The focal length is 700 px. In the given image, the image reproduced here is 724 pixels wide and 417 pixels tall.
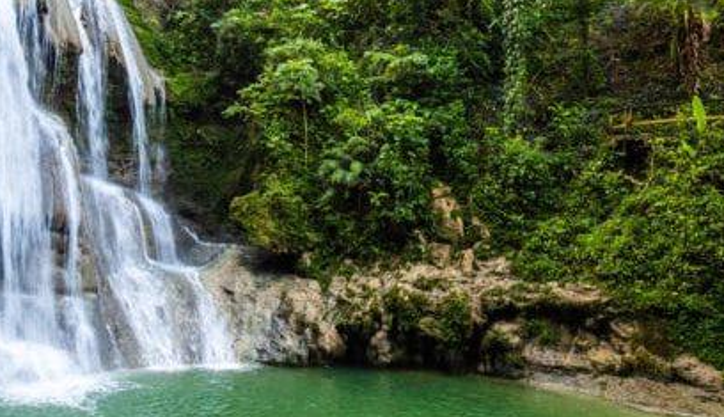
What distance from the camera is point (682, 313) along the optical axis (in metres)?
11.3

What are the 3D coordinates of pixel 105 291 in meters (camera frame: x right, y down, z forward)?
(-5.09, 1.65, 13.56)

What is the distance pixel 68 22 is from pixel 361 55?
715 centimetres

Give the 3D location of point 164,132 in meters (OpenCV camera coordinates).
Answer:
(-5.09, -1.94, 17.72)

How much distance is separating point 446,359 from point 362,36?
9.63 m

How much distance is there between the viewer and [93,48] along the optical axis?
16.7 meters

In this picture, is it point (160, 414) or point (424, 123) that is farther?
point (424, 123)

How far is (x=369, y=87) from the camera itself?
1675cm

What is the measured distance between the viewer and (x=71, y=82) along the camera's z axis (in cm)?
1608

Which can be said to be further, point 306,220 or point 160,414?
point 306,220

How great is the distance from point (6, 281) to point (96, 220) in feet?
8.59

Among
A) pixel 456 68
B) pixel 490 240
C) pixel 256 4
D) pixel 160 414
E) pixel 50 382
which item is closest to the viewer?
pixel 160 414

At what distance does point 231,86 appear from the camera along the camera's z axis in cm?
1877

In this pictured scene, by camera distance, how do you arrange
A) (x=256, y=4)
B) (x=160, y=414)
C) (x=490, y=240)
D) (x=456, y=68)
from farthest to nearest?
(x=256, y=4)
(x=456, y=68)
(x=490, y=240)
(x=160, y=414)

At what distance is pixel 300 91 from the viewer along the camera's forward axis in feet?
51.4

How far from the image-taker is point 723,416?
31.6ft

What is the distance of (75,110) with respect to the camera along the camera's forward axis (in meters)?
16.1

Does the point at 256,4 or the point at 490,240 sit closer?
the point at 490,240

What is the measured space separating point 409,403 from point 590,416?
2571mm

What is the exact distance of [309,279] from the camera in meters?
14.6

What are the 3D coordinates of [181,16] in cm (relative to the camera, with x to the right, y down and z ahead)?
(-529, -556, 2035)

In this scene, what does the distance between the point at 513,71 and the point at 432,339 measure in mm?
6525

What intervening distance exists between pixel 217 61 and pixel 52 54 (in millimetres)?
4615
